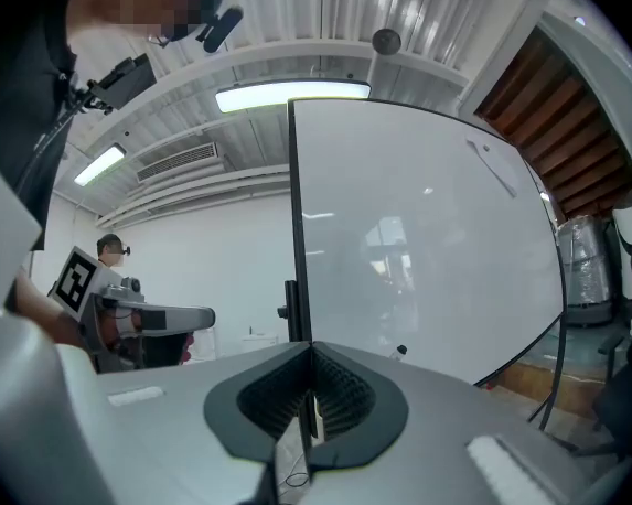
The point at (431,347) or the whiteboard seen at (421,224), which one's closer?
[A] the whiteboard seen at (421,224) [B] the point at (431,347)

B

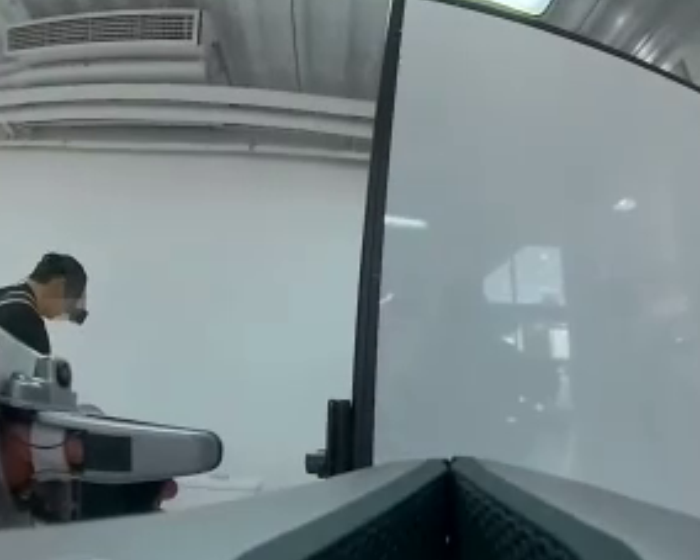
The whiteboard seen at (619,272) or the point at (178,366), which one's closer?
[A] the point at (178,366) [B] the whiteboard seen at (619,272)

B

